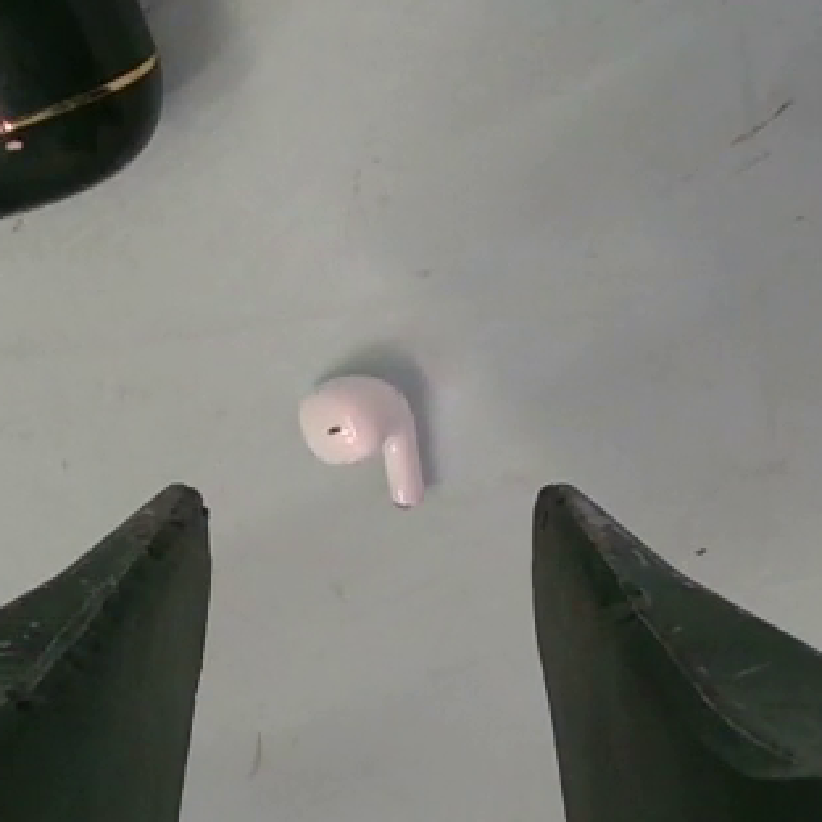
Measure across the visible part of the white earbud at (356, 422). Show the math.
Physical size ≈ 2.5 cm
Edges: (308, 393), (423, 462)
Size in the image = √((423 - 308)² + (462 - 393)²) = 134 px
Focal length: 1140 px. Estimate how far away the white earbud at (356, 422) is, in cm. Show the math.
Depth = focal length · physical size / size in the image = 1140 · 2.5 / 134 = 21.3 cm
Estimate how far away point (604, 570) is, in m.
0.106
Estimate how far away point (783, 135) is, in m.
0.174
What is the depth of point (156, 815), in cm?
11.3
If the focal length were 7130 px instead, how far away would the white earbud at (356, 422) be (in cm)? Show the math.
Depth = focal length · physical size / size in the image = 7130 · 2.5 / 134 = 133.0 cm
